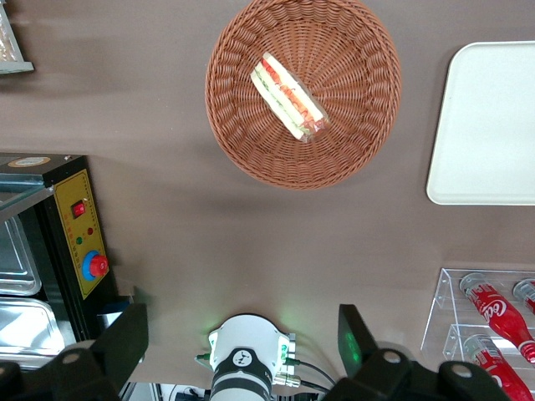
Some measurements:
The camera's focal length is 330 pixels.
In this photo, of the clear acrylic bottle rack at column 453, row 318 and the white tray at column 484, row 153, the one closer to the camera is the white tray.
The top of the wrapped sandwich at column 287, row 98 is 132 millimetres above the table.
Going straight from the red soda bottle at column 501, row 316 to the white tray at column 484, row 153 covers 284 millimetres.
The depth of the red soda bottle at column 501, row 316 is 560 millimetres.
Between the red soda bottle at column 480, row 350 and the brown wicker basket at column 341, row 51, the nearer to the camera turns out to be the brown wicker basket.
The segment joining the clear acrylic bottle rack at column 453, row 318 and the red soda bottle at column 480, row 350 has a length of 127 millimetres.
